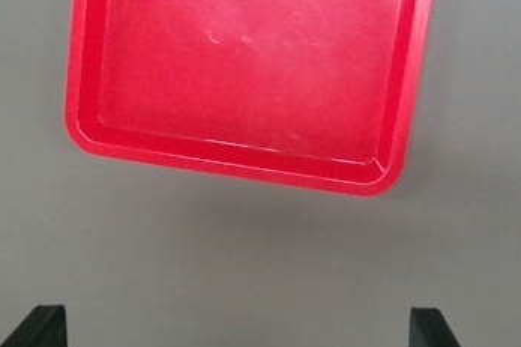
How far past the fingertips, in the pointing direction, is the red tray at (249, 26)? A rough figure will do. Estimated 42 cm.
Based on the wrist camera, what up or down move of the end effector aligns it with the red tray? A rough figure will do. Shift 10 cm up to line up.
